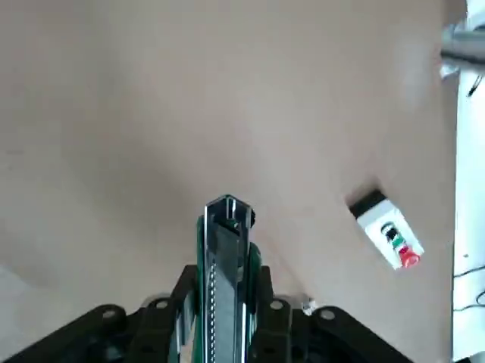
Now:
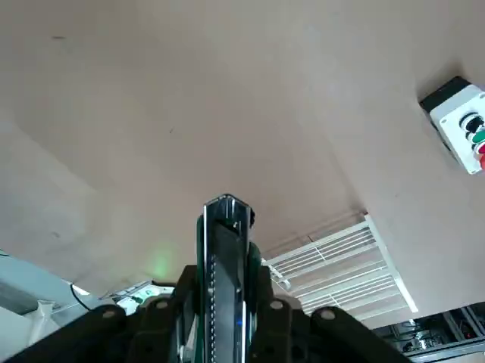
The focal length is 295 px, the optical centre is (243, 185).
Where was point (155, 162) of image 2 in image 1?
[103, 258]
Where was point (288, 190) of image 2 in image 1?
hidden
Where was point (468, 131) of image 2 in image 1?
[388, 237]
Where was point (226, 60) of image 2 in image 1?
[177, 173]
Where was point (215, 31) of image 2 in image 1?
[168, 150]
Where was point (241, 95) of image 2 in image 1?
[191, 201]
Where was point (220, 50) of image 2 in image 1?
[172, 165]
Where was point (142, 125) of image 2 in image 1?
[92, 225]
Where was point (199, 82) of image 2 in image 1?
[152, 190]
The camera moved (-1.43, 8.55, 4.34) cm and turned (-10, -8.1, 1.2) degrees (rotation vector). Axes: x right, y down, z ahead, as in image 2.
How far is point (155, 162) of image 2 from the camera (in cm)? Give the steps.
Match in image 1: (103, 258)
Lens distortion: small
With the camera's turn undone = (103, 258) rotated by (10, 8.1, -1.2) degrees = (155, 205)
Disparity in y = 205 - 162 = 43 px
Pixels from centre = 205 - 185 = 20 px
Depth = (focal length * move down - pixels from centre * move ahead) / disparity = (295 * 8.55 - 20 * 4.34) / 43 = (2522.25 - 86.8) / 43 = 2435.45 / 43 = 56.6 cm
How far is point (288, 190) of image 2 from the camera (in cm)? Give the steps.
Match in image 1: hidden, so can't triangulate
Estimated depth: about 63.0 cm
